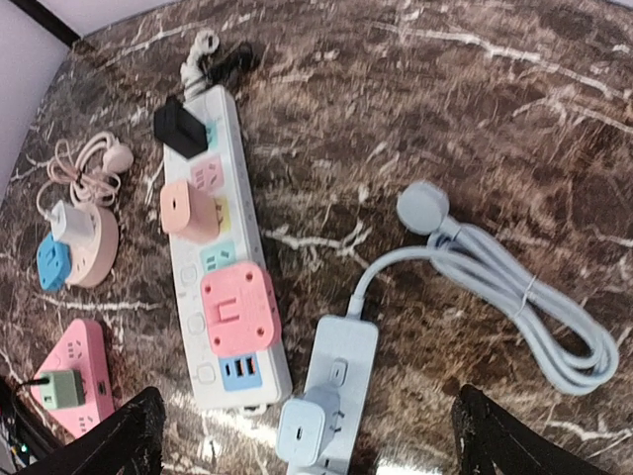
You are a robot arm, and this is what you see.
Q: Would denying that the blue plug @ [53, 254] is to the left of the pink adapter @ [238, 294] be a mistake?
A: yes
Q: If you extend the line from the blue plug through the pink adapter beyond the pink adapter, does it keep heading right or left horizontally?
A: right
